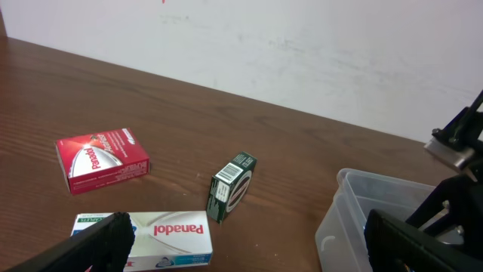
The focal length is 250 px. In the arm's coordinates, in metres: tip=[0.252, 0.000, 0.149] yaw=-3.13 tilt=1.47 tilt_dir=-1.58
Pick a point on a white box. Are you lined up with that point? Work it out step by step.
White box: at (171, 245)
Where the gripper would land, going straight down: below the picture
Gap right in the picture ≈ -0.030 m
Gap up in the picture ≈ 0.074 m
Picture right, in the arm's axes = (cos(yaw), sin(yaw)) = (cos(-3.13), sin(-3.13)) = (-1.000, -0.012)
Picture up, in the arm's axes = (-sin(yaw), cos(yaw)) = (0.012, -1.000)
Move = gap right · picture right + gap up · picture up = -0.030 · (-1.000, -0.012) + 0.074 · (0.012, -1.000) = (0.031, -0.074) m
New position = tip + move = (0.252, 0.000) + (0.031, -0.074) = (0.283, -0.074) m
Length of the move = √(0.031² + (-0.074)²) = 0.080 m
Lined up (within 0.02 m)? 0.080 ≥ 0.02, so no
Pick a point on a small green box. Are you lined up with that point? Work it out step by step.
Small green box: at (230, 181)
Where the gripper would land, going straight down: below the picture
Gap right in the picture ≈ 0.013 m
Gap up in the picture ≈ 0.132 m
Picture right, in the arm's axes = (cos(yaw), sin(yaw)) = (cos(-3.13), sin(-3.13)) = (-1.000, -0.012)
Picture up, in the arm's axes = (-sin(yaw), cos(yaw)) = (0.012, -1.000)
Move = gap right · picture right + gap up · picture up = 0.013 · (-1.000, -0.012) + 0.132 · (0.012, -1.000) = (-0.011, -0.132) m
New position = tip + move = (0.252, 0.000) + (-0.011, -0.132) = (0.241, -0.132) m
Length of the move = √((-0.011)² + (-0.132)²) = 0.132 m
Lined up (within 0.02 m)? 0.132 ≥ 0.02, so no
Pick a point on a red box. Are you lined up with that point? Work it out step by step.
Red box: at (103, 158)
Where the gripper would land, going straight down: below the picture
Gap right in the picture ≈ -0.136 m
Gap up in the picture ≈ 0.168 m
Picture right, in the arm's axes = (cos(yaw), sin(yaw)) = (cos(-3.13), sin(-3.13)) = (-1.000, -0.012)
Picture up, in the arm's axes = (-sin(yaw), cos(yaw)) = (0.012, -1.000)
Move = gap right · picture right + gap up · picture up = -0.136 · (-1.000, -0.012) + 0.168 · (0.012, -1.000) = (0.138, -0.166) m
New position = tip + move = (0.252, 0.000) + (0.138, -0.166) = (0.390, -0.166) m
Length of the move = √(0.138² + (-0.166)²) = 0.216 m
Lined up (within 0.02 m)? 0.216 ≥ 0.02, so no
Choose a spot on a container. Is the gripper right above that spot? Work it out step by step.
Container: at (370, 191)
Where the gripper would land, going straight down: below the picture
Gap right in the picture ≈ 0.163 m
Gap up in the picture ≈ 0.131 m
Picture right, in the arm's axes = (cos(yaw), sin(yaw)) = (cos(-3.13), sin(-3.13)) = (-1.000, -0.012)
Picture up, in the arm's axes = (-sin(yaw), cos(yaw)) = (0.012, -1.000)
Move = gap right · picture right + gap up · picture up = 0.163 · (-1.000, -0.012) + 0.131 · (0.012, -1.000) = (-0.161, -0.133) m
New position = tip + move = (0.252, 0.000) + (-0.161, -0.133) = (0.091, -0.133) m
Length of the move = √((-0.161)² + (-0.133)²) = 0.209 m
Lined up (within 0.02 m)? 0.209 ≥ 0.02, so no
